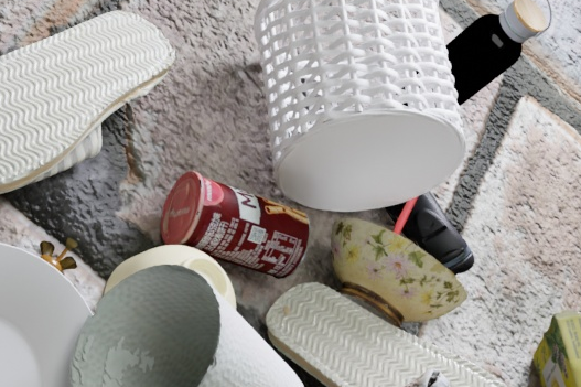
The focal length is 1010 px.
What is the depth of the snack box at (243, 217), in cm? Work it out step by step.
Opposite edges: (164, 201), (307, 245)
Real size ≈ 13.8 cm
Apparent size = √((307 − 164)² + (245 − 201)²) = 150 px
Depth = focal length × real size / apparent size = 1010 × 13.8 / 150 = 92.9 cm
